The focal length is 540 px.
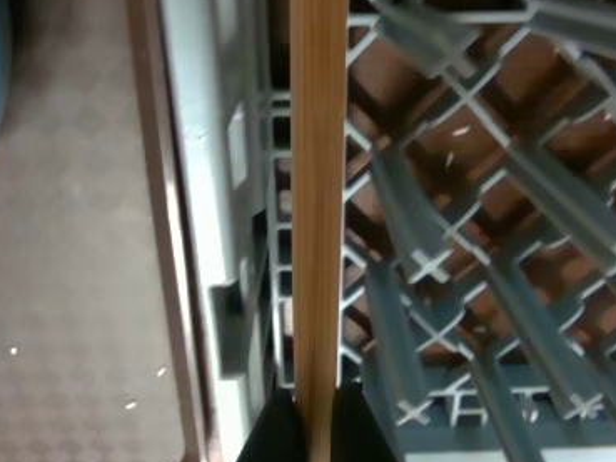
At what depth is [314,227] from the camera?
0.264ft

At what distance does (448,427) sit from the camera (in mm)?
275

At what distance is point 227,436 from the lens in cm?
15.9

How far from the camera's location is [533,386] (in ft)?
0.881

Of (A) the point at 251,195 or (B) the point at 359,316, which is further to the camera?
(B) the point at 359,316

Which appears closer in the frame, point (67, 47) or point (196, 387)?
point (67, 47)

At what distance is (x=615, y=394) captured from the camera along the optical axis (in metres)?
0.238

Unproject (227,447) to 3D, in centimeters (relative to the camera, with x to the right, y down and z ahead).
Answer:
(-2.4, 6.5, 16.1)

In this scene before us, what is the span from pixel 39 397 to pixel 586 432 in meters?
0.282

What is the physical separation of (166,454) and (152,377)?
0.057m

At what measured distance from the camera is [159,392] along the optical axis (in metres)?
0.281

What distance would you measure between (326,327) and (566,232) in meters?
0.111

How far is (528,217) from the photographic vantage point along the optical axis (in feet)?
0.790

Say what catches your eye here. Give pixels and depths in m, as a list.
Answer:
- wooden chopstick [318, 187]: 0.079 m
- grey dishwasher rack [573, 187]: 0.173 m

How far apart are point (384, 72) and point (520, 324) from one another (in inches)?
4.22

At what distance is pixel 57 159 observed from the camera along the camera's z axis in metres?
0.220

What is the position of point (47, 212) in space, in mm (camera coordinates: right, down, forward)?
(-112, -8, 231)

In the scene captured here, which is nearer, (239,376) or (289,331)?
(239,376)
